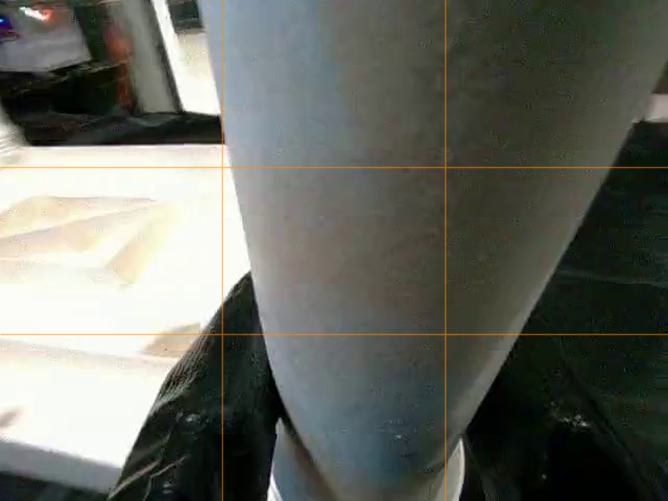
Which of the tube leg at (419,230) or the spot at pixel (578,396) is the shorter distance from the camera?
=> The tube leg at (419,230)
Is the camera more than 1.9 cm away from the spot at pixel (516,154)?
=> Yes
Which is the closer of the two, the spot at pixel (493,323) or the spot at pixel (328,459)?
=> The spot at pixel (493,323)
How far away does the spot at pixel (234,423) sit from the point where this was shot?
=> 6.5 cm
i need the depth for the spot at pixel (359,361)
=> 6.1 cm
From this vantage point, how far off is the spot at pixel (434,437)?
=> 7.5 cm
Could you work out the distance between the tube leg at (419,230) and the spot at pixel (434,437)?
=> 4.7 cm
